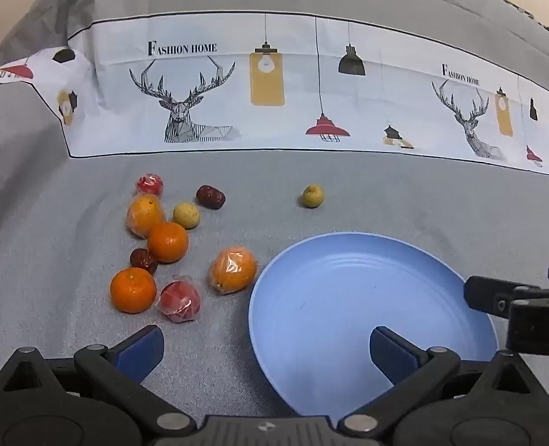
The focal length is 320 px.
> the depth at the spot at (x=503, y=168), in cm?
From the lens, the spot at (x=503, y=168) is about 56.1 centimeters away.
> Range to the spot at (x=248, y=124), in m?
The spot at (x=248, y=124) sits 0.525 meters from the camera.
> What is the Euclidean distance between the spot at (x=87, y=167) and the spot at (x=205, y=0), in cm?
From the spot at (x=87, y=167) to the spot at (x=205, y=0) it is 37.2 centimeters.
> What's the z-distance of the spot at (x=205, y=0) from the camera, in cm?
In this image, the depth of the spot at (x=205, y=0) is roughly 47.8 centimeters.
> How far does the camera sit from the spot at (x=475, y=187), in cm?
The estimated depth of the spot at (x=475, y=187) from the camera is 46.0 centimeters.
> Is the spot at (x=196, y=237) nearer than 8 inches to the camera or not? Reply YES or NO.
NO.
